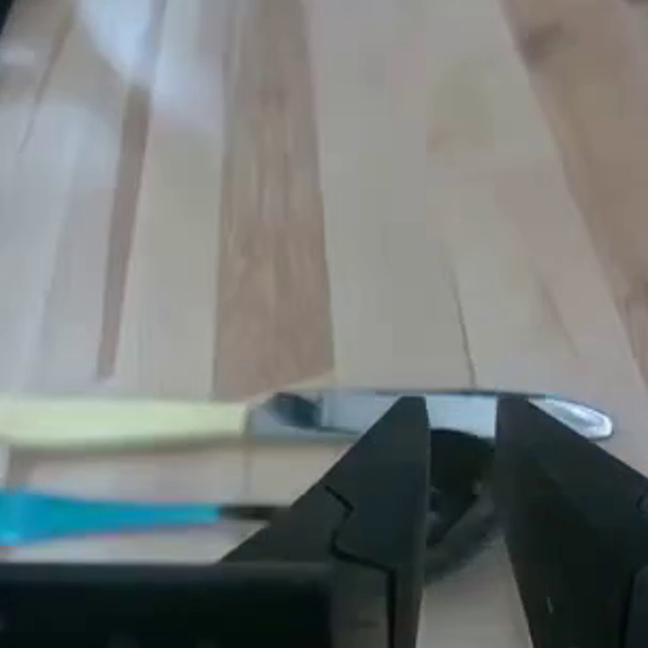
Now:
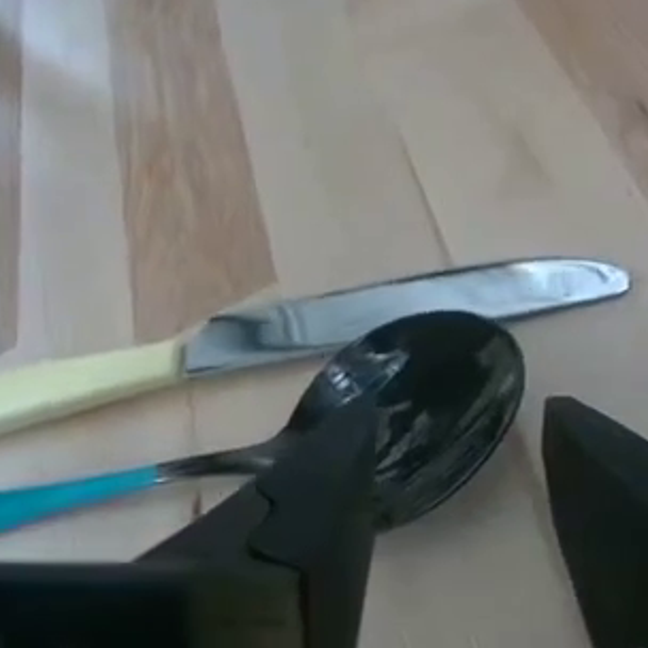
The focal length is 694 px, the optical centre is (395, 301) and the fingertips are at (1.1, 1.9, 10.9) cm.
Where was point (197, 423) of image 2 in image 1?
[249, 477]
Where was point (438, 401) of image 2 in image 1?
[445, 502]
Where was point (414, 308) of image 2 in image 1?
[439, 419]
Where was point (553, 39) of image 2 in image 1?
[586, 209]
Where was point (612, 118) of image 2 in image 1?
[622, 288]
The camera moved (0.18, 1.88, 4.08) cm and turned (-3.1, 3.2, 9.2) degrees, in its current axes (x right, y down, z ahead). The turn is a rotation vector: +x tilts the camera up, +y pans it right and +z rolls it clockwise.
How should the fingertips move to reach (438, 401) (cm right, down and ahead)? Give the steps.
Same point in image 1: (445, 502)
Lens distortion: small
Without the rotation = (445, 502) rotated by (3.1, -3.2, -9.2) degrees = (434, 454)
Shift in y = 454 − 401 = 53 px
Pixels from centre = 454 − 301 = 153 px
Depth = (focal length × move down − pixels from centre × move ahead) ÷ shift = (694 × 1.88 − 153 × 4.08) ÷ 53 = (1304.72 − 624.24) ÷ 53 = 680.48 ÷ 53 = 12.8 cm
Right of the camera = (x − centre x) × depth ÷ focal length = (438 − 395) × 12.8 ÷ 694 = 0.8 cm
Down from the camera = (y − centre y) × depth ÷ focal length = (401 − 301) × 12.8 ÷ 694 = 1.8 cm
From the fingertips = (right, down, depth) − fingertips = (0.8, 1.8, 12.8) − (1.1, 1.9, 10.9) = (-0.3, -0.1, 1.9) cm
If I closed now, would that point be between the fingertips? no
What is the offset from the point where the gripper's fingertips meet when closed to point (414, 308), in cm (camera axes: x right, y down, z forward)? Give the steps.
Same point in image 1: (439, 419)
Lens distortion: small
Without the rotation = (439, 419) rotated by (3.1, -3.2, -9.2) degrees = (415, 375)
Shift in y = 375 − 308 = 67 px
Pixels from centre = 375 − 301 = 74 px
Depth = (focal length × move down − pixels from centre × move ahead) ÷ shift = (694 × 1.88 − 74 × 4.08) ÷ 67 = (1304.72 − 301.92) ÷ 67 = 1002.8 ÷ 67 = 15.0 cm
Right of the camera = (x − centre x) × depth ÷ focal length = (414 − 395) × 15.0 ÷ 694 = 0.4 cm
Down from the camera = (y − centre y) × depth ÷ focal length = (308 − 301) × 15.0 ÷ 694 = 0.2 cm
From the fingertips = (right, down, depth) − fingertips = (0.4, 0.2, 15.0) − (1.1, 1.9, 10.9) = (-0.7, -1.7, 4.1) cm
If I closed now, would that point be between the fingertips? no
